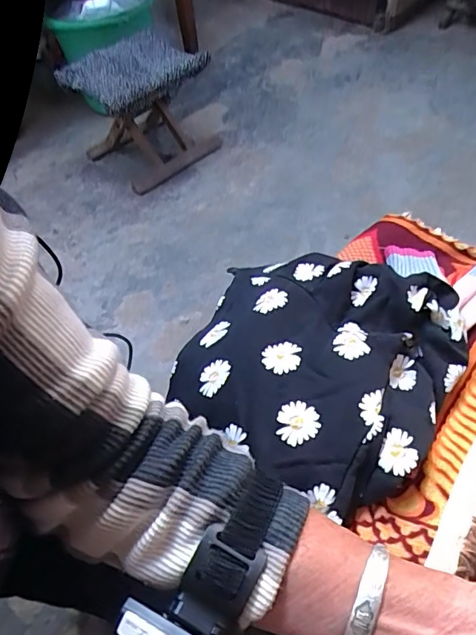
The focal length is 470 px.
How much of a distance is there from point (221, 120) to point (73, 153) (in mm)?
474

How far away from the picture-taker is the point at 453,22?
5.476 feet

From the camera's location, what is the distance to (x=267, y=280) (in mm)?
514

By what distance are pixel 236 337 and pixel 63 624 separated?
51.9 cm

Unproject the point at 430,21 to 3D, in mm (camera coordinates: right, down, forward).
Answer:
(673, -1037, 1660)

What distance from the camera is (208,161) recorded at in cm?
137.7

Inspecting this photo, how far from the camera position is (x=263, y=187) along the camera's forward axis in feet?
4.088

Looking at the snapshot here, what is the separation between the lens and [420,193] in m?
1.183

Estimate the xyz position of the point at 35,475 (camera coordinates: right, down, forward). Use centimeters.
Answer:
(-10.4, 8.1, 24.3)

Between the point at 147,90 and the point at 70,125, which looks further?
the point at 70,125

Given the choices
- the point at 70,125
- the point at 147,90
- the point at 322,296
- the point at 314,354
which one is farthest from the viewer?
the point at 70,125

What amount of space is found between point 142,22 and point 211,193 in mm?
502

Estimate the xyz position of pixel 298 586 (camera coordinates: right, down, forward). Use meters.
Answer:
(0.031, 0.140, 0.246)

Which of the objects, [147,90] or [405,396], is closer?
[405,396]

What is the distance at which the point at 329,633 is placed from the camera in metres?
0.245

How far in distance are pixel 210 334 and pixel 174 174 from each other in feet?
3.180

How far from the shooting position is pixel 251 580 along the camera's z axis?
24.3 centimetres

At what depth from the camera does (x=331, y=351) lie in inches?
16.60

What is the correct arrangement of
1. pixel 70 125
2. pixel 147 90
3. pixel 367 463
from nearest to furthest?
pixel 367 463, pixel 147 90, pixel 70 125

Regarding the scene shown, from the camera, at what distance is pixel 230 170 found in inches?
51.52

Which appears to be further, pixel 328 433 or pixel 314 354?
pixel 314 354

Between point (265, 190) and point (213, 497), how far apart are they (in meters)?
1.070

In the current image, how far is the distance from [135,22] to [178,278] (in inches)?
29.22
